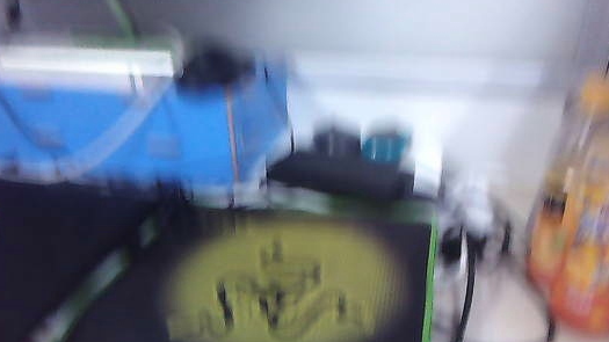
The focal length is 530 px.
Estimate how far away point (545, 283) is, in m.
0.528
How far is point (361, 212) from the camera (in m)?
0.555
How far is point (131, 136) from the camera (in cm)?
61.7
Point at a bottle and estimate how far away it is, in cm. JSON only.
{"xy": [592, 115], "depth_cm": 45.4}
